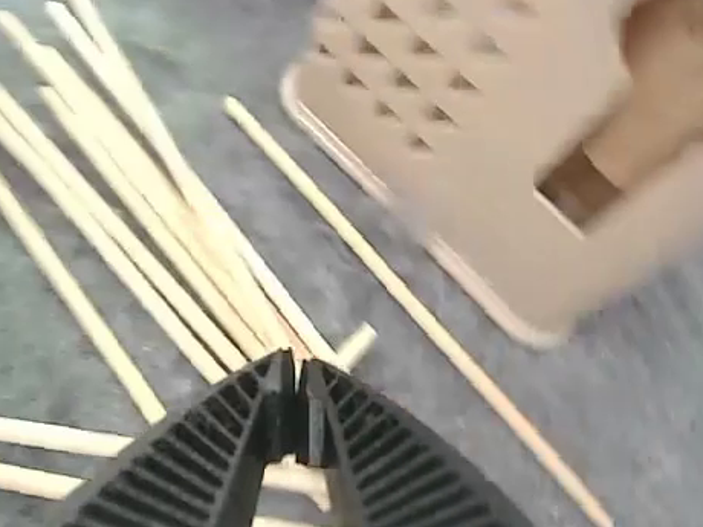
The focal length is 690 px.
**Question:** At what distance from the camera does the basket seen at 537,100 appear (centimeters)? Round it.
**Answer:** 20

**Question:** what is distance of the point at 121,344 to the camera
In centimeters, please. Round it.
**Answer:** 20

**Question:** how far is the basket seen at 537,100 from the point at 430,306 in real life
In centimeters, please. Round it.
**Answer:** 8

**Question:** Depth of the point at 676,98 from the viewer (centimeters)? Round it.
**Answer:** 17

